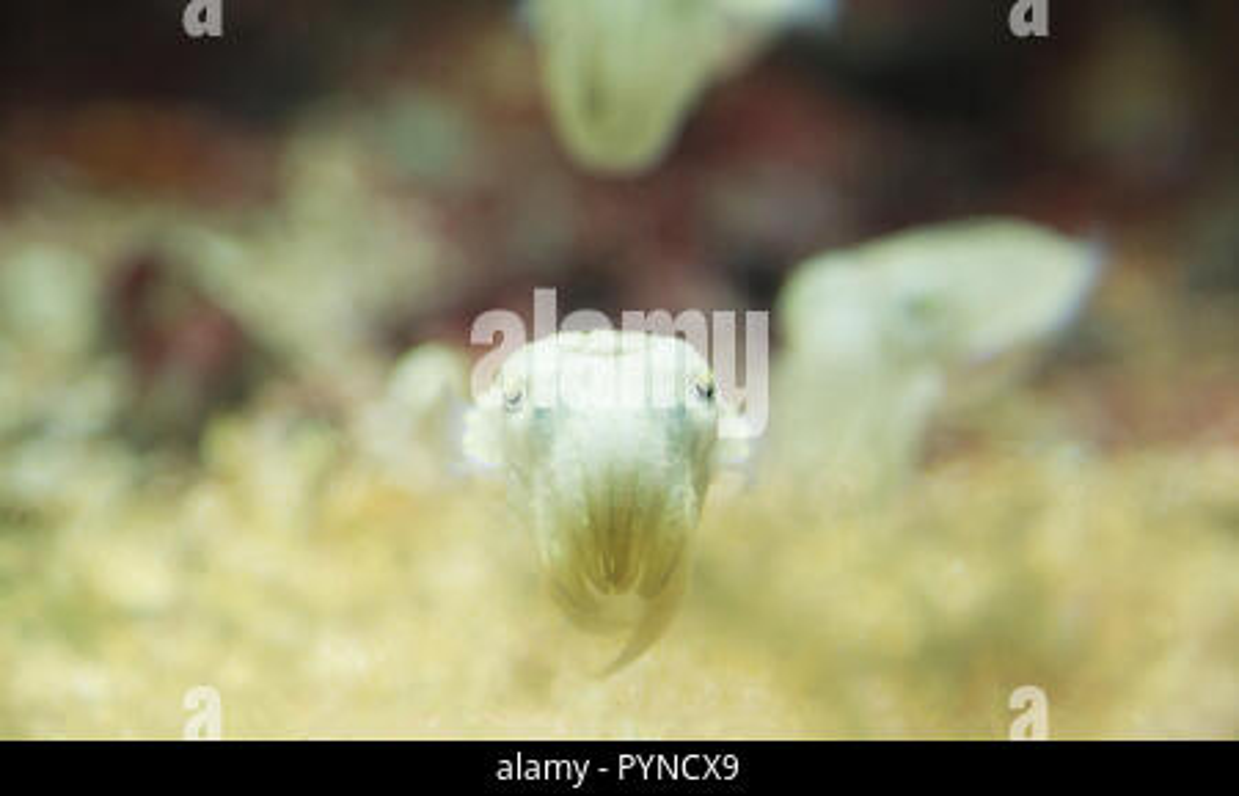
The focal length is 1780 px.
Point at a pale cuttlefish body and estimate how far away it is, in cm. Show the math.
Position in the image: (607, 469)
Opposite edges: (582, 334), (634, 656)
Span in the image = sqrt((634 - 582)**2 + (656 - 334)**2) = 326 px
True span ~ 5.5 cm
Depth = focal length * true span / span in the image = 1780 * 5.5 / 326 = 30.0 cm
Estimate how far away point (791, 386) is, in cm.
42.2
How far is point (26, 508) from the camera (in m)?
0.39
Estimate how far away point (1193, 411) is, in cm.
43.8
